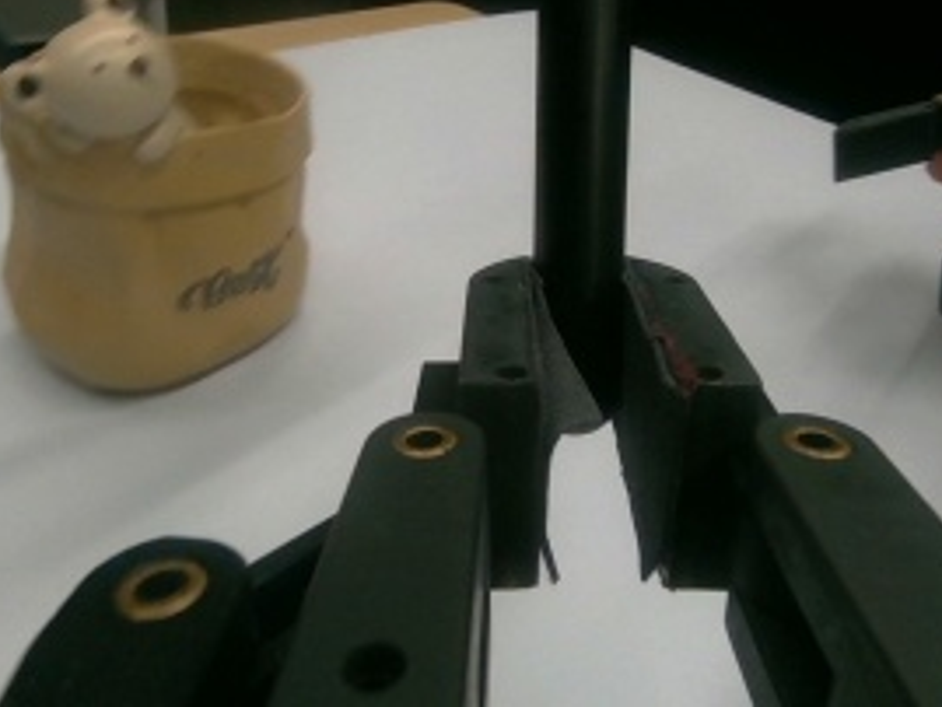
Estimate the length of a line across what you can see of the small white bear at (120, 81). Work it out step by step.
Actual size ≈ 3.3 cm
Endpoints: (54, 142), (162, 43)
Size in the image = √((162 − 54)² + (142 − 43)²) = 147 px
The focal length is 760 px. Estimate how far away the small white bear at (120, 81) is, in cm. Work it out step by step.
Distance = focal length × actual size / size in the image = 760 × 3.3 / 147 = 17.1 cm
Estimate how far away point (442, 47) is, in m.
0.512
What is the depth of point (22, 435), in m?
0.196
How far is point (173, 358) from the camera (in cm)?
20.7
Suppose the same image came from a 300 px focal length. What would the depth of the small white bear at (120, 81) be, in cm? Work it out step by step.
Distance = focal length × actual size / size in the image = 300 × 3.3 / 147 = 6.7 cm
